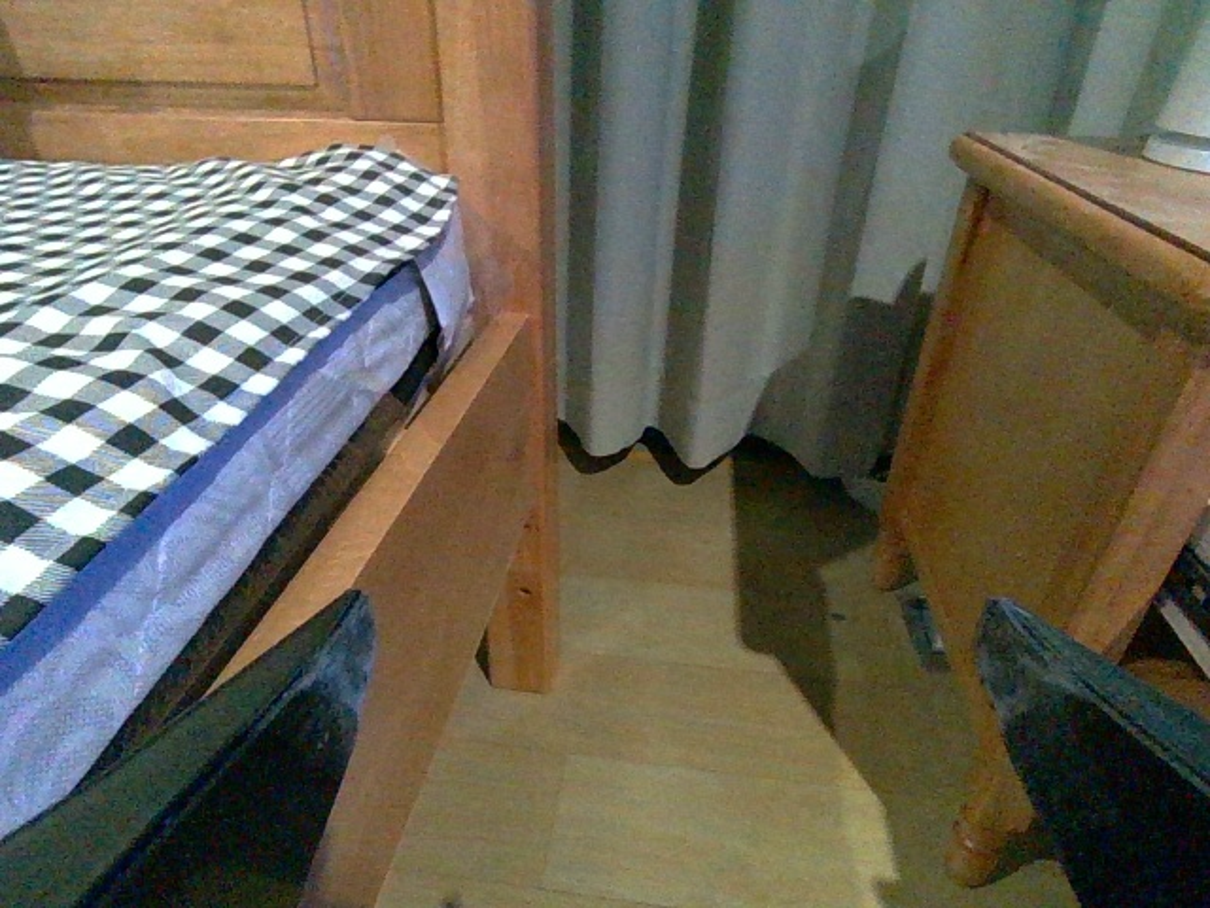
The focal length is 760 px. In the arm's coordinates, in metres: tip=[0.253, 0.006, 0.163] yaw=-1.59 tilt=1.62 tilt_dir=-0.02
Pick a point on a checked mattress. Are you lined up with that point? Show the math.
Checked mattress: at (172, 322)
Spot straight below the gripper: below the image
Offset right in the image ≈ -0.156 m
Offset up in the image ≈ 0.171 m
Image right, in the arm's axes = (cos(yaw), sin(yaw)) = (cos(-1.59), sin(-1.59)) = (-0.019, -1.000)
Image up, in the arm's axes = (-sin(yaw), cos(yaw)) = (1.000, -0.019)
Move = offset right · image right + offset up · image up = -0.156 · (-0.019, -1.000) + 0.171 · (1.000, -0.019) = (0.174, 0.153) m
New position = tip + move = (0.253, 0.006) + (0.174, 0.153) = (0.427, 0.159) m
Length of the move = √(0.174² + 0.153²) = 0.232 m
Lined up (within 0.02 m)? 0.232 ≥ 0.02, so no
